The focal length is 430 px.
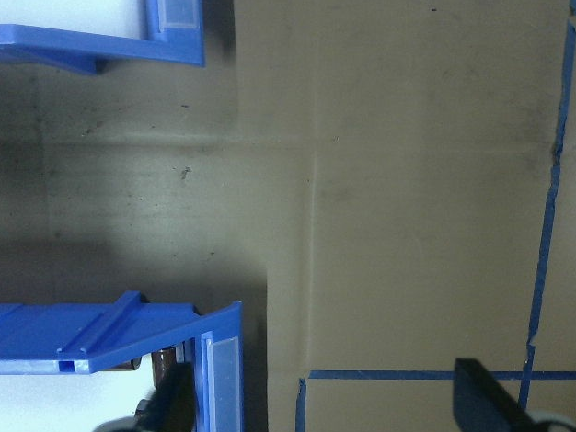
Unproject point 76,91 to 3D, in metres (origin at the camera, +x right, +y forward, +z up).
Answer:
(-0.194, 0.392, 0.115)

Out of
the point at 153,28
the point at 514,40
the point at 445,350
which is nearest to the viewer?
the point at 153,28

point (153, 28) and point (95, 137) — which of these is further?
point (95, 137)

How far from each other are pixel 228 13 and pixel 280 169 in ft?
0.48

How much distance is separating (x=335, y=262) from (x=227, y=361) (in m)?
0.14

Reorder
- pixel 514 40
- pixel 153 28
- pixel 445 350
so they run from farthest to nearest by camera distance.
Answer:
pixel 445 350
pixel 514 40
pixel 153 28

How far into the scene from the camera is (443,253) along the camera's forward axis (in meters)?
0.42

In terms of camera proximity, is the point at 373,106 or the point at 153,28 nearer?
the point at 153,28

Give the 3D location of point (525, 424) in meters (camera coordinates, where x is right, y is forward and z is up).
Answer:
(0.061, 0.107, -0.053)

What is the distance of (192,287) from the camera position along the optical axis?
0.43 meters

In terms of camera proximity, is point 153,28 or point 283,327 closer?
point 153,28

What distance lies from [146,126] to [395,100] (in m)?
0.23

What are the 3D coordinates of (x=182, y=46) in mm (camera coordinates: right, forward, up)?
(-81, 329, 131)

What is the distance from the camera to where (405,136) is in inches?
15.86

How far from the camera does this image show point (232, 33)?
38.5 cm

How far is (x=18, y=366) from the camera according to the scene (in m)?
0.29

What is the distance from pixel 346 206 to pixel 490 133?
153 mm

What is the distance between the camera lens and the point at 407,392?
0.45m

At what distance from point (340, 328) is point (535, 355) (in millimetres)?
208

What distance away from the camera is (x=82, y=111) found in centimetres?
39.5

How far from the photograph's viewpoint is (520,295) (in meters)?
0.43

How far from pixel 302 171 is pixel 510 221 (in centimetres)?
21.2

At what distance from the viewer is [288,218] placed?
16.36 inches
